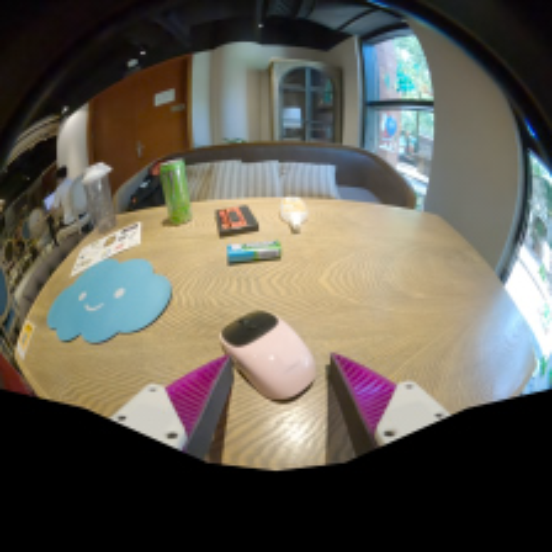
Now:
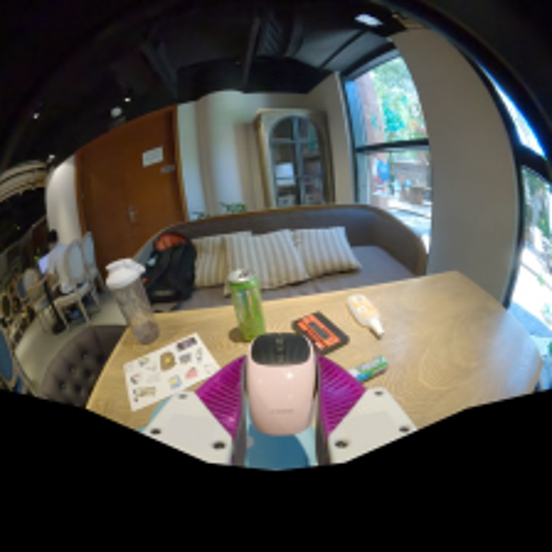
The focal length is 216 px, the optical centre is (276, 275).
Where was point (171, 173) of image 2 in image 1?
[181, 112]
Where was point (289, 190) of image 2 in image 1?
[294, 133]
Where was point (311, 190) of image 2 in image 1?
[320, 137]
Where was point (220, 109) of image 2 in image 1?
[235, 57]
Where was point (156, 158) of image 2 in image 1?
[168, 99]
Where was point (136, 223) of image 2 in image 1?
[142, 156]
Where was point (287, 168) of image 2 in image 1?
[294, 112]
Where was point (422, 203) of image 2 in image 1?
[425, 161]
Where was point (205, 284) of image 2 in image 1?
hidden
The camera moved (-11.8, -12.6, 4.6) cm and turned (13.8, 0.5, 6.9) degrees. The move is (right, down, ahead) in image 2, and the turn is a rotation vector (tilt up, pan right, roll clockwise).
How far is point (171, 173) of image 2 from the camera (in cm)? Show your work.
Same point in image 1: (181, 112)
Lens distortion: too large to triangulate
Depth by eye ≈ 238.0 cm
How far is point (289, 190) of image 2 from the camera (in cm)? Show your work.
Same point in image 1: (294, 133)
Lens distortion: too large to triangulate
Depth by eye ≈ 238.6 cm
